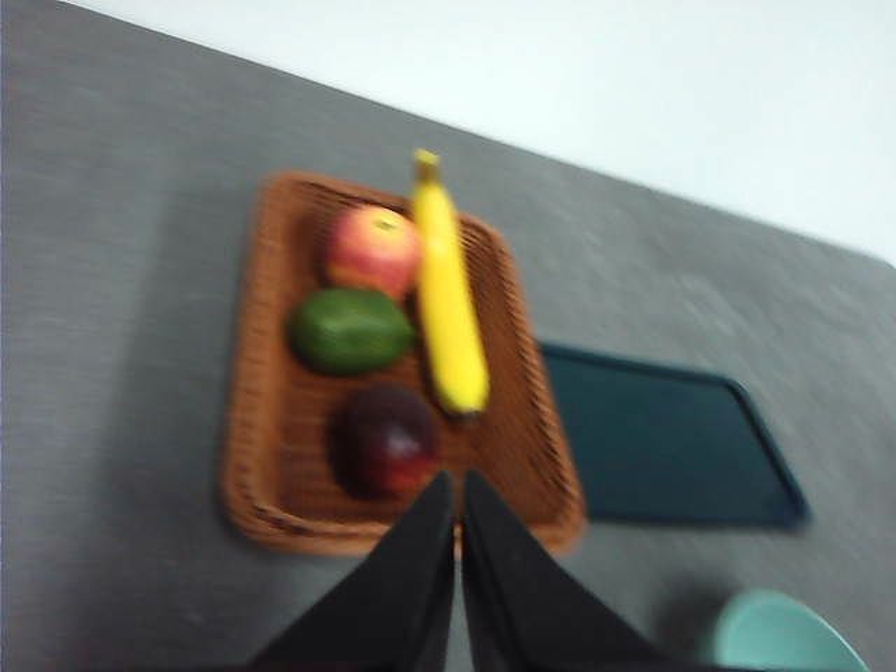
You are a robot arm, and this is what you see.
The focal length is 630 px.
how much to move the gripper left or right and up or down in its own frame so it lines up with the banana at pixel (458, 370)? left: 0.1 centimetres / down: 9.5 centimetres
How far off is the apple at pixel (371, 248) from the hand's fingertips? 31.8 centimetres
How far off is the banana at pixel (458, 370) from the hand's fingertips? 29.3 centimetres
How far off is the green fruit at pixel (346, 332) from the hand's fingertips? 27.4 centimetres
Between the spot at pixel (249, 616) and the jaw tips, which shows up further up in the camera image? the jaw tips
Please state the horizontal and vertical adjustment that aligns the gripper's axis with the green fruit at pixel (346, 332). left: 6.9 centimetres / down: 6.2 centimetres
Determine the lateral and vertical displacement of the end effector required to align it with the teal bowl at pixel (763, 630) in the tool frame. right: 19.3 centimetres / down: 24.6 centimetres
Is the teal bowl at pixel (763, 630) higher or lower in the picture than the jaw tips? lower
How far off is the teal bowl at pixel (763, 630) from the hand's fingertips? 37.7 centimetres
